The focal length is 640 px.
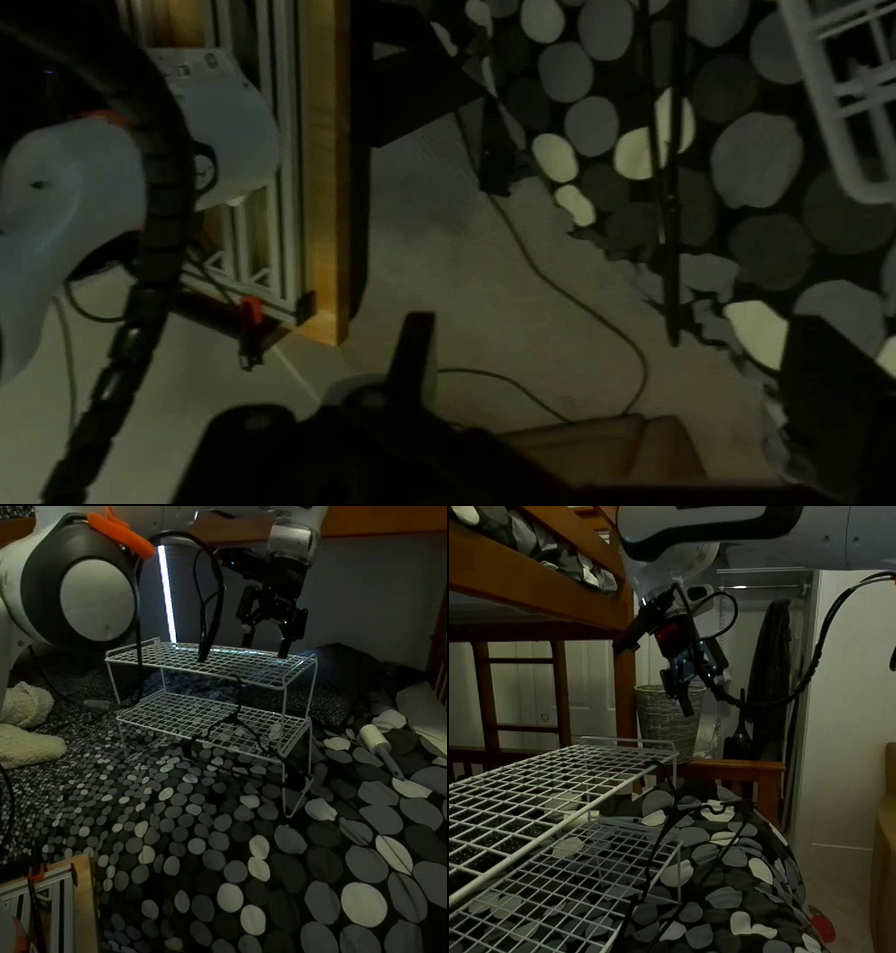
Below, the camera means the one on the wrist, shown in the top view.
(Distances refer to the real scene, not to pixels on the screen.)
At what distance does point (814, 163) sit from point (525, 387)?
1.314m

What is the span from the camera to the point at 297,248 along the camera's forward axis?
2.702ft

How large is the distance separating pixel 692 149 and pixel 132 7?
25.37 inches

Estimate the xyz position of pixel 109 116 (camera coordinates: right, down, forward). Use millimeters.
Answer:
(-316, -126, 627)

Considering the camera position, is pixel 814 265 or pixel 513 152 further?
pixel 513 152

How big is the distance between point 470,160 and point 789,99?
105.5 centimetres

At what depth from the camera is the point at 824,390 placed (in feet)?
0.442

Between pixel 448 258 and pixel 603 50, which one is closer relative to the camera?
pixel 603 50

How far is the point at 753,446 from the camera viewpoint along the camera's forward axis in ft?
4.899

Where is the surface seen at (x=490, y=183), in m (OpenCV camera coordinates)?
(0.095, -0.149, 1.400)

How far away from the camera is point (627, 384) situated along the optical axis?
1586 mm

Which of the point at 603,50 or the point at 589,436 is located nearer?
the point at 603,50

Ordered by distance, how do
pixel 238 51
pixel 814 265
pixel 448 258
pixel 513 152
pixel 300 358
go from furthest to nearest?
pixel 300 358
pixel 448 258
pixel 513 152
pixel 238 51
pixel 814 265

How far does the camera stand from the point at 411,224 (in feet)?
5.559

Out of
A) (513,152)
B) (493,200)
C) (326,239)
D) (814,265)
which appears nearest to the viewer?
(814,265)

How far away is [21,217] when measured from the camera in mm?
558

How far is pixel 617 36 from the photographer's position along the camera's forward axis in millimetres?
547

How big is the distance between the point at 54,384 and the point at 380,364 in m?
0.833

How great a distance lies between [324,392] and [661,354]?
3.288 ft

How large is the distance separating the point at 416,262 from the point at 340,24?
107.4 centimetres

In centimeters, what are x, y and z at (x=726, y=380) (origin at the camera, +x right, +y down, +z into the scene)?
(64.6, 29.7, 145.3)

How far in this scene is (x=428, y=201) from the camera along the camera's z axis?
1.637 meters

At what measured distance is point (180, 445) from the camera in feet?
5.424
